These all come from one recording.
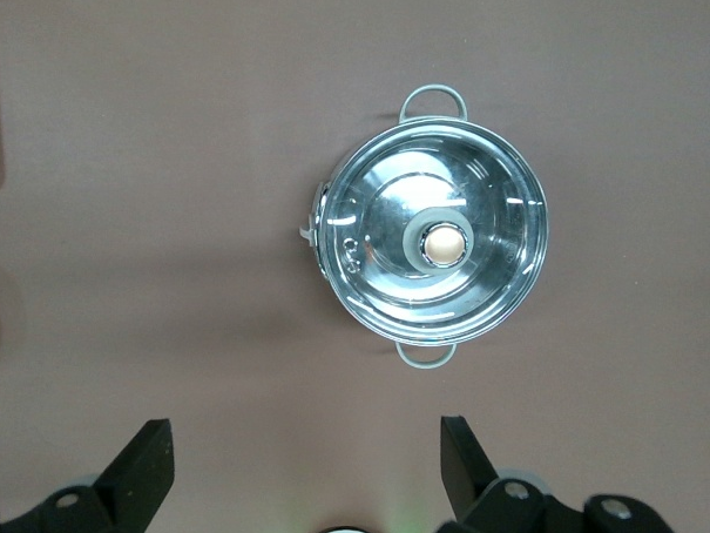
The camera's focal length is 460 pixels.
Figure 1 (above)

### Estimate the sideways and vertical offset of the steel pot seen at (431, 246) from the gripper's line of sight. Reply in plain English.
The sideways and vertical offset from the gripper's axis to the steel pot seen at (431, 246) is 10 centimetres to the right and 4 centimetres up.

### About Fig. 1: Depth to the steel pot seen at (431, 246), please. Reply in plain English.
Measured from the camera, the steel pot seen at (431, 246) is 43 centimetres away.

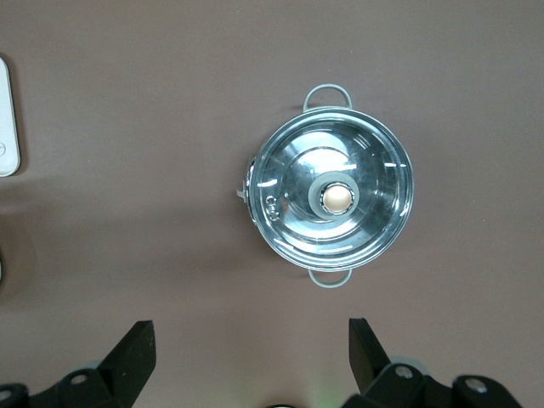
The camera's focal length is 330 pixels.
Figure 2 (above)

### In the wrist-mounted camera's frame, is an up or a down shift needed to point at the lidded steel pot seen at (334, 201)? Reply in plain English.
To aim directly at the lidded steel pot seen at (334, 201), the end effector must shift, in its own camera frame, up.

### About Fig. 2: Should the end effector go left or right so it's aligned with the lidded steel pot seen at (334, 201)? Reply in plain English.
The side of the gripper that the lidded steel pot seen at (334, 201) is on is the right.

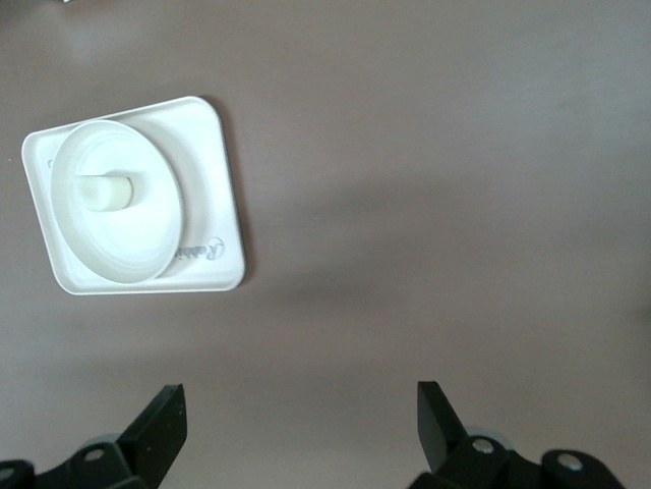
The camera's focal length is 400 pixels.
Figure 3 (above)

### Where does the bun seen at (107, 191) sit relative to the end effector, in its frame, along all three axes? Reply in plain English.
Measured from the fingertips in the gripper frame, the bun seen at (107, 191) lies 24 centimetres to the left, 9 centimetres up and 30 centimetres forward.

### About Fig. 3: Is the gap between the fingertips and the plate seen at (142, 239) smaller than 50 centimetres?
Yes.

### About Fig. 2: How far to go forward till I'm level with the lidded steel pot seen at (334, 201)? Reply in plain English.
Projected onto the approach axis, the distance from the fingertips to the lidded steel pot seen at (334, 201) comes to 27 centimetres.

